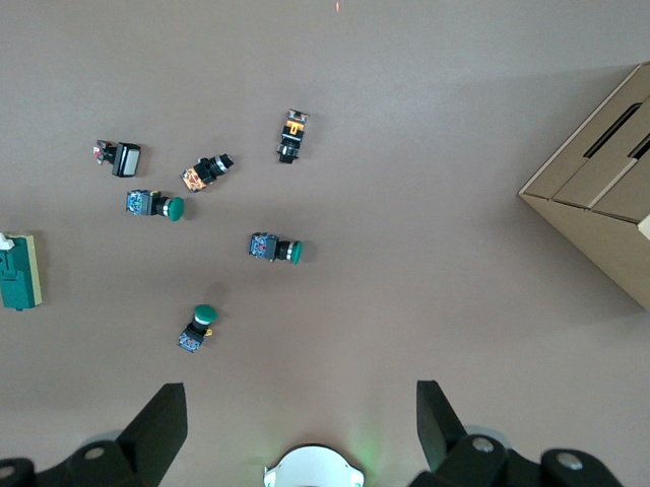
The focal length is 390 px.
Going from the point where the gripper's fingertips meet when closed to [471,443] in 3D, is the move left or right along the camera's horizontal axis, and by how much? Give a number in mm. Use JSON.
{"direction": "right", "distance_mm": 50}

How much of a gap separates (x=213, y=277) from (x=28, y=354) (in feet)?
1.231

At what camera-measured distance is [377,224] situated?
0.624 meters

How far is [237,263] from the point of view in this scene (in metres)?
0.644

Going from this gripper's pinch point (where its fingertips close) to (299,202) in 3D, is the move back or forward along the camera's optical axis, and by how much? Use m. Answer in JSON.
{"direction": "forward", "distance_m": 0.453}

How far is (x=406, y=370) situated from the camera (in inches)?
27.04

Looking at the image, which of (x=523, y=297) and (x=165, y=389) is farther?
(x=523, y=297)

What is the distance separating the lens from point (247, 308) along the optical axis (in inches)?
26.16

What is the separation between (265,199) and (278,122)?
0.119 meters

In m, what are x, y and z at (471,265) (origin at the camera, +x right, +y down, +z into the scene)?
(0.234, 0.033, 0.637)

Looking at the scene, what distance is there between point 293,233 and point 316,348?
0.206m

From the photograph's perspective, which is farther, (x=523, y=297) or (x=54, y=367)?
(x=54, y=367)

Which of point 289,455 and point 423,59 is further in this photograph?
point 289,455

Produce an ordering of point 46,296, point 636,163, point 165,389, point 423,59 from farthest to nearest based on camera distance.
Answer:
point 46,296, point 423,59, point 636,163, point 165,389

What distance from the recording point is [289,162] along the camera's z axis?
59.3 cm

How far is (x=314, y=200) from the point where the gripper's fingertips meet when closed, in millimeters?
471

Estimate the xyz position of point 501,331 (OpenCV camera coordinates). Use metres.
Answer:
(0.295, 0.147, 0.665)

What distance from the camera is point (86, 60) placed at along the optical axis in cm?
57.1

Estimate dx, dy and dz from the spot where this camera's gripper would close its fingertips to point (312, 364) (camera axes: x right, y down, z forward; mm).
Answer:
(-16, 150, 524)

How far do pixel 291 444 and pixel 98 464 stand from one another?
70.7cm

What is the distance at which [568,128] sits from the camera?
58.0cm

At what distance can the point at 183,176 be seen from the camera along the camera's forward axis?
0.589m

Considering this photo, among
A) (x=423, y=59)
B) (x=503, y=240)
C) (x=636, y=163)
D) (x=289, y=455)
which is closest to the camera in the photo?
(x=636, y=163)

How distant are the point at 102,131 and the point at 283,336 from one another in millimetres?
434

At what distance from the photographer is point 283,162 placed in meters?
0.601

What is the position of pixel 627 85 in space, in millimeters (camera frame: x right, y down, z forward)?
(419, -223, 545)

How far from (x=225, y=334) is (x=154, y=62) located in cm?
44.2
